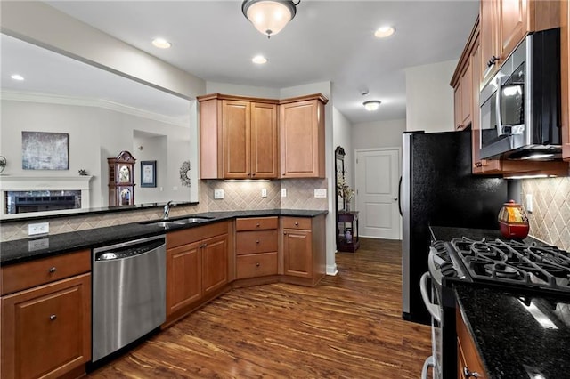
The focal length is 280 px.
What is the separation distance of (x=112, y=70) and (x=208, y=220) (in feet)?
5.86

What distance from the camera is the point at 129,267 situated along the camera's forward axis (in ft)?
6.94

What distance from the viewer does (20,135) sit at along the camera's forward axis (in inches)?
193

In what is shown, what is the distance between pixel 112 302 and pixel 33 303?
0.48 m

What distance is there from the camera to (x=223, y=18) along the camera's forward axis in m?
2.44

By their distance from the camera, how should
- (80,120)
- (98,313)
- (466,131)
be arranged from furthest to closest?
(80,120) → (466,131) → (98,313)

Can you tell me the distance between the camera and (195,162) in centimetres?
381

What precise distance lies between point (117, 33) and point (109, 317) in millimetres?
2511

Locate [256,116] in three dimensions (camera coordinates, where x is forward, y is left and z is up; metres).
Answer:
(3.83, 0.38, 1.00)

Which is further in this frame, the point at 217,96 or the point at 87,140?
the point at 87,140

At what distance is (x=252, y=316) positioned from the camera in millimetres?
2738

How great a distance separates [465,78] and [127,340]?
3600mm

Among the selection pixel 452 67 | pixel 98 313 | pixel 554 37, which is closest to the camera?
pixel 554 37

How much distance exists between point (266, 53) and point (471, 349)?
3.13 metres

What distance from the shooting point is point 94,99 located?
210 inches

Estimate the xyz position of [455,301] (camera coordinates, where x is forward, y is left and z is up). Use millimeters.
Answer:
(1060, -648, -425)

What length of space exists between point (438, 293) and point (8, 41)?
4.64 metres

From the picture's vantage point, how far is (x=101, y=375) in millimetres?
1896

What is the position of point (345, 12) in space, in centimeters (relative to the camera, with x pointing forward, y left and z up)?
(237, -51, 150)

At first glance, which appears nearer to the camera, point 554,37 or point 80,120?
point 554,37

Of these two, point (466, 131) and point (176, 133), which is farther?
point (176, 133)

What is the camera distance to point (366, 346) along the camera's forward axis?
222 cm

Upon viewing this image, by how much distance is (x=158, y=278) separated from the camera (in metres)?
2.37
